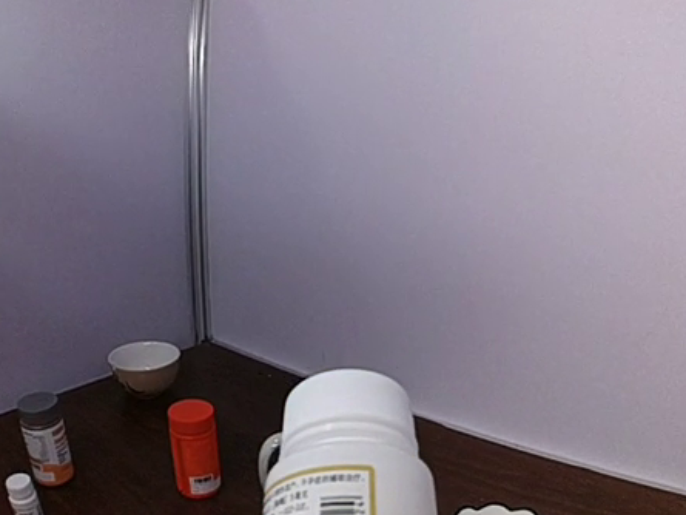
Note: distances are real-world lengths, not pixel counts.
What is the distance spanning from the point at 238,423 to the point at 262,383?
13.2cm

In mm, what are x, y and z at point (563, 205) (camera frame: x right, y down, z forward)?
(277, -67, 618)

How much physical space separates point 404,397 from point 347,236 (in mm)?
717

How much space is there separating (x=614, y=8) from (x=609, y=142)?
17.1 cm

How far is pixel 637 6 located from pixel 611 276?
33.8cm

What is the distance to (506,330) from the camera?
2.251 feet

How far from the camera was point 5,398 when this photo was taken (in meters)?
0.73

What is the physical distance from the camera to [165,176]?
0.95 metres

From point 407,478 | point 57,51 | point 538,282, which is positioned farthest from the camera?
point 57,51

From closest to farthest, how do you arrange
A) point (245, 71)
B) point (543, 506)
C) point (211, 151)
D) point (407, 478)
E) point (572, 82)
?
1. point (407, 478)
2. point (543, 506)
3. point (572, 82)
4. point (245, 71)
5. point (211, 151)

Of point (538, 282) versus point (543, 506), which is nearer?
point (543, 506)

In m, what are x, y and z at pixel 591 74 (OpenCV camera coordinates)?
(0.305, -0.227, 0.569)

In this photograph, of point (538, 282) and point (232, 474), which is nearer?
point (232, 474)

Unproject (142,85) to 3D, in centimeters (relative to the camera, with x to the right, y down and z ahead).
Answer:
(-36.4, -31.6, 87.4)

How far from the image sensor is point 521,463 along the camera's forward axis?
2.052 ft

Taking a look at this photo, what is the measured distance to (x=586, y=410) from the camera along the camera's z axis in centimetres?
62.8

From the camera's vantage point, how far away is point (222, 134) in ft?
3.13

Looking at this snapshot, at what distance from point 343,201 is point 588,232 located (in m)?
0.38

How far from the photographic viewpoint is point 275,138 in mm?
878

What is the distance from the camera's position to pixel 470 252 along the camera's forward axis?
2.303 ft

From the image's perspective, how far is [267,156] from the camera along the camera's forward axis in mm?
897

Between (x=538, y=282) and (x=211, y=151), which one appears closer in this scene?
(x=538, y=282)

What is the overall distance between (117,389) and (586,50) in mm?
852
